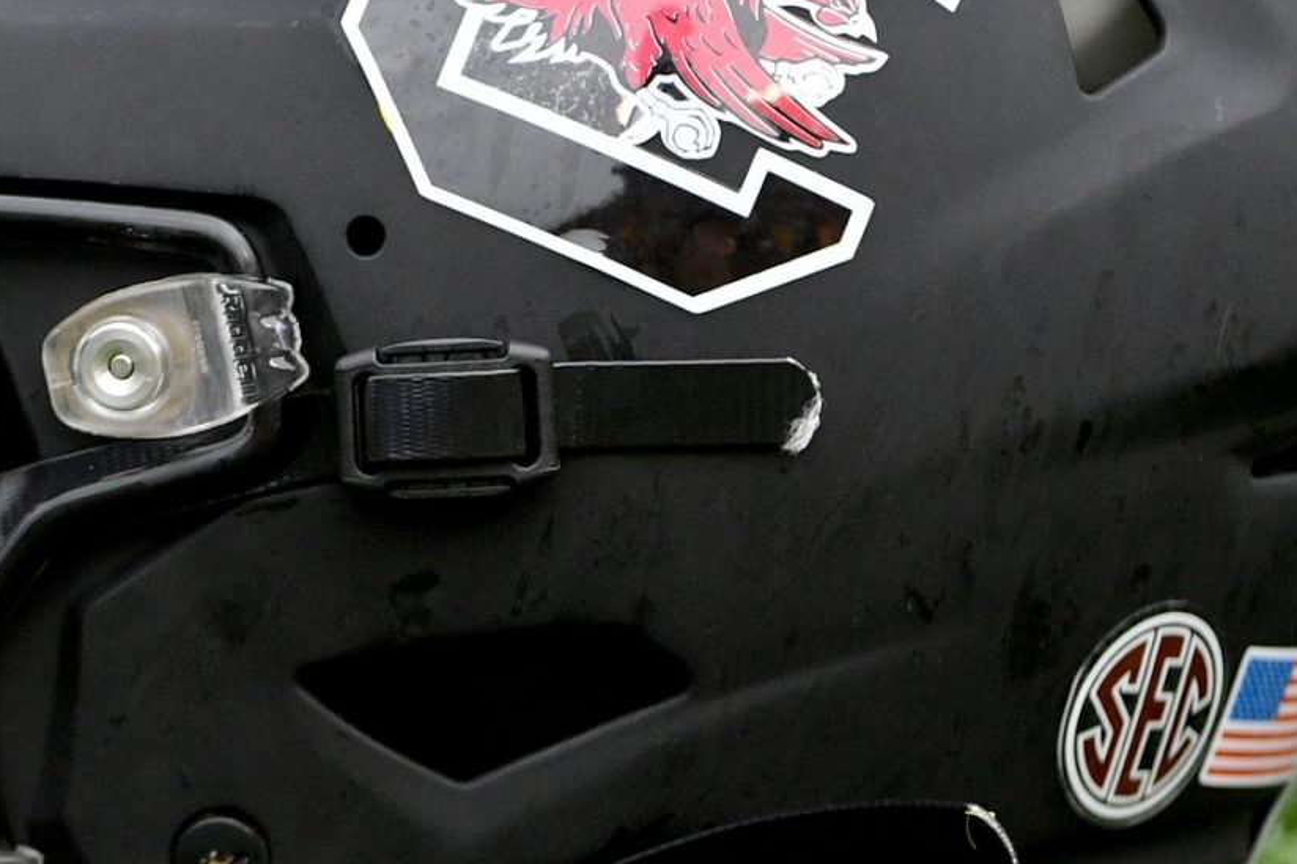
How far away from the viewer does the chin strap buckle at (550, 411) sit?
65.1 centimetres
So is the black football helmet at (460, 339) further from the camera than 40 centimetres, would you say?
yes
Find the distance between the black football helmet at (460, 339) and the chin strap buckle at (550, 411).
1.8 centimetres
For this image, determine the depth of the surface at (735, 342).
65.5 centimetres
